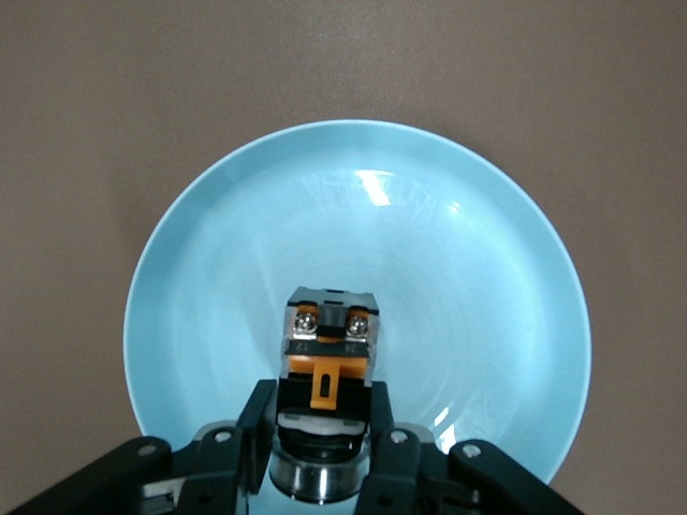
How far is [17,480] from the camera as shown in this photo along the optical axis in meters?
0.199

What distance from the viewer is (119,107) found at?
0.180 m

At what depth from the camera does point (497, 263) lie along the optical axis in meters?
0.172

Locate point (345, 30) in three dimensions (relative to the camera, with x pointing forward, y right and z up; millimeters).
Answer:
(172, -1, 97)

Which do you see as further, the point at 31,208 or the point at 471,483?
the point at 31,208

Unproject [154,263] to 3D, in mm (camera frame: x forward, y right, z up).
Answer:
(167, -78, -1)

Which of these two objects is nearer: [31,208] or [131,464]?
[131,464]

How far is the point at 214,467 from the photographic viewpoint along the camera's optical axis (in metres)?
0.100

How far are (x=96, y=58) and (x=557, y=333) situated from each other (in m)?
0.227

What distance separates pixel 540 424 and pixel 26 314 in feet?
0.765

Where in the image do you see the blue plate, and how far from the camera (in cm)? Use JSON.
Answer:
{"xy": [429, 247], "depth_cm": 17.5}

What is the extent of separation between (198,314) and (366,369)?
8.7cm

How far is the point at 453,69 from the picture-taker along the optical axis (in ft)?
0.562

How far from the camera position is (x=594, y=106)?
6.67 inches

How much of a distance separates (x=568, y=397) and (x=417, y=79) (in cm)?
14.3

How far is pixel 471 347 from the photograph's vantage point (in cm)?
17.7

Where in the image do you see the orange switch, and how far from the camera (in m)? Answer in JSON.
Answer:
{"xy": [327, 355], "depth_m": 0.131}

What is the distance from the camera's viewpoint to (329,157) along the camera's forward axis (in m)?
0.169

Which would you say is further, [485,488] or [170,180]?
[170,180]
